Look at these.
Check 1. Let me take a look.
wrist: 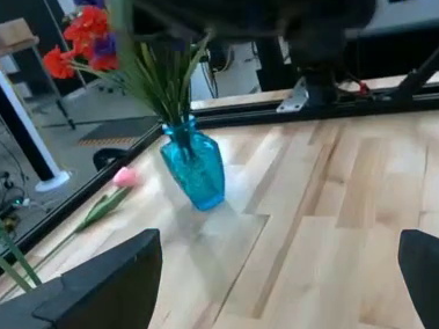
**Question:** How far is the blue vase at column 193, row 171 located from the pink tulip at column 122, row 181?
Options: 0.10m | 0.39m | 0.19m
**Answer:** 0.19m

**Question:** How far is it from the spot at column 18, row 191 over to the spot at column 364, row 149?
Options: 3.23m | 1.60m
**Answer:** 3.23m

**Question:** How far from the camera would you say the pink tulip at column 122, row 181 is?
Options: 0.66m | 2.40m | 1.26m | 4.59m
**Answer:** 0.66m

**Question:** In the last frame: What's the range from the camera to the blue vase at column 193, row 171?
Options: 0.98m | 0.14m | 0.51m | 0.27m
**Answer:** 0.51m

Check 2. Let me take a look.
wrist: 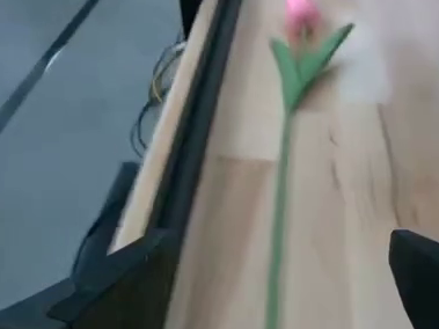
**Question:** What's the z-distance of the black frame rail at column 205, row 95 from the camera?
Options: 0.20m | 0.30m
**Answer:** 0.30m

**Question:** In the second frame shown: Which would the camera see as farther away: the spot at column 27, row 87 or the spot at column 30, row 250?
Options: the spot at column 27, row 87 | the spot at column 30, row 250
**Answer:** the spot at column 27, row 87

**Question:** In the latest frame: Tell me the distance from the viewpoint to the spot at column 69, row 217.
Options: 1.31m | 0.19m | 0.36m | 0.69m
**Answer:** 1.31m

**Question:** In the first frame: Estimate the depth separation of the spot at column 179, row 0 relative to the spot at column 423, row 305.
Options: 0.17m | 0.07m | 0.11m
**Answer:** 0.11m

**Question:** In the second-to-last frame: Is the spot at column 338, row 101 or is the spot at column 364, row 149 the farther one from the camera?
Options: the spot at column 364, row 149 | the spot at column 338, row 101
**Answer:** the spot at column 338, row 101

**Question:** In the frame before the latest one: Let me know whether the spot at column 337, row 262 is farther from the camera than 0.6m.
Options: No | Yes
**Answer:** No

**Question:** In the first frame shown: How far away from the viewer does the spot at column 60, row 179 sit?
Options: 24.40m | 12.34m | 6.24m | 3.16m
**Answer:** 3.16m

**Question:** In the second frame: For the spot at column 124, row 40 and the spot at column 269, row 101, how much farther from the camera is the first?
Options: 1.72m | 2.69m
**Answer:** 1.72m

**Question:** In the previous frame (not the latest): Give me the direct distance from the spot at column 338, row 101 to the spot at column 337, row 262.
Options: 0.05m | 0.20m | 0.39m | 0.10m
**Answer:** 0.39m

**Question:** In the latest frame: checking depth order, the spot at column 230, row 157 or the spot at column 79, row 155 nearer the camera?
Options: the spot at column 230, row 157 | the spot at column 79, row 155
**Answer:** the spot at column 230, row 157

